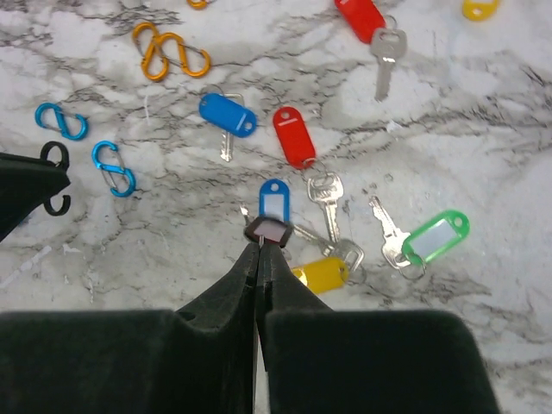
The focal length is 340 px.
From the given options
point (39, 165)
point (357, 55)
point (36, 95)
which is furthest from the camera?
point (36, 95)

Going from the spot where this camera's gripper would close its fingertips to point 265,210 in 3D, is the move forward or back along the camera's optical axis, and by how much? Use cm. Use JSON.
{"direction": "forward", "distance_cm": 10.1}

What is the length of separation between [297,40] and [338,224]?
0.142m

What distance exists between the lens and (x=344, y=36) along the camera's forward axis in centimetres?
25.1

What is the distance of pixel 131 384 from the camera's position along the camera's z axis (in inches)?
1.17

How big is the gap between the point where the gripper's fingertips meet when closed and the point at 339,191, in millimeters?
113

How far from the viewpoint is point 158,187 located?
0.888 feet

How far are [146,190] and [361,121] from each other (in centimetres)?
17.5

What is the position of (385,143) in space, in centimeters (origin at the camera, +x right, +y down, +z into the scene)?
(7.7, -4.6, 24.1)

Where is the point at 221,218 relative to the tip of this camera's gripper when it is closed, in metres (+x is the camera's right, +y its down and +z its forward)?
(-0.036, -0.011, 0.111)

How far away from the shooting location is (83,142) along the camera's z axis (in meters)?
0.285

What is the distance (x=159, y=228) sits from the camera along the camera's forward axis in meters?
0.268

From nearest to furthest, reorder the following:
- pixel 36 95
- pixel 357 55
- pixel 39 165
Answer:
pixel 39 165 → pixel 357 55 → pixel 36 95

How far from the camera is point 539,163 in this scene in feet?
0.731

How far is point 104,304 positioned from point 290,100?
21.9cm

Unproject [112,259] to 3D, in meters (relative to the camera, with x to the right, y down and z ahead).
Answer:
(-0.134, 0.041, 0.274)

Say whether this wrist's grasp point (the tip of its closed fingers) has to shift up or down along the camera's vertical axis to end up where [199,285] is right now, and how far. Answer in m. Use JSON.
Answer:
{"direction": "down", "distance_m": 0.040}

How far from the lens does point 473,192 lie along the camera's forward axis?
0.229m

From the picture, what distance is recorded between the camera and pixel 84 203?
0.282 m

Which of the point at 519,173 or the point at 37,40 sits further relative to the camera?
the point at 37,40

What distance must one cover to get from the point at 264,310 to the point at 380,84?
214mm

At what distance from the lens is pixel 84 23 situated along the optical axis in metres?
0.292

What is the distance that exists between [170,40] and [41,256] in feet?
0.693

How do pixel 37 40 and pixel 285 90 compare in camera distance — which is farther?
pixel 37 40

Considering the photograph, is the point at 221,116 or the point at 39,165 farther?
the point at 221,116

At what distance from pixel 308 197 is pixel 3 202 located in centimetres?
18.9

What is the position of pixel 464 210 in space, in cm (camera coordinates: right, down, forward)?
(12.7, 0.2, 22.9)
